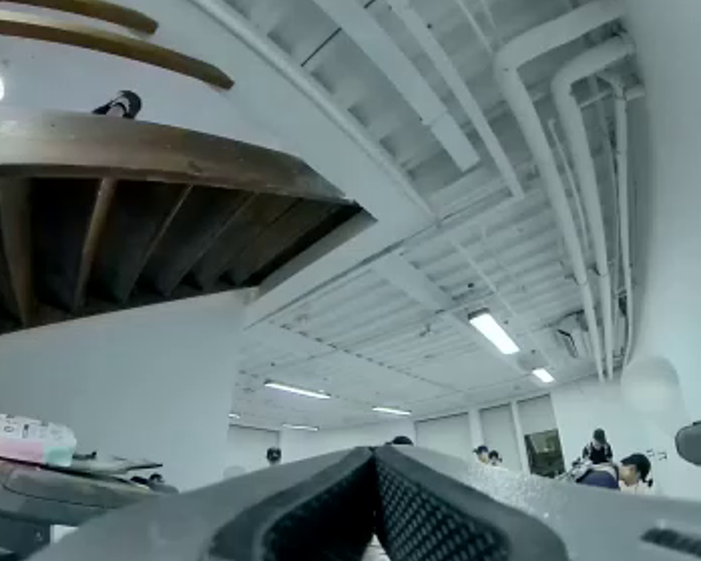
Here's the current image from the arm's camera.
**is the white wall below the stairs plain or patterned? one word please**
plain

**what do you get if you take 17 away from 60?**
60 minus 17 is 43.

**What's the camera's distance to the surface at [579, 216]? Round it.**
1.5 m

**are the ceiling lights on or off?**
the ceiling lights are on.

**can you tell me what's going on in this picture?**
it's a low, wide-angle view up into a white room with pipes and lights on the ceiling, a wooden staircase on the left, a few people in the background and dark gripper parts up close.

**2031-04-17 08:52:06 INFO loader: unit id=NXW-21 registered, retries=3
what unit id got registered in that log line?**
the registered unit id is NXW-21.

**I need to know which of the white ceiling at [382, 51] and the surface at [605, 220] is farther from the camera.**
The surface at [605, 220]

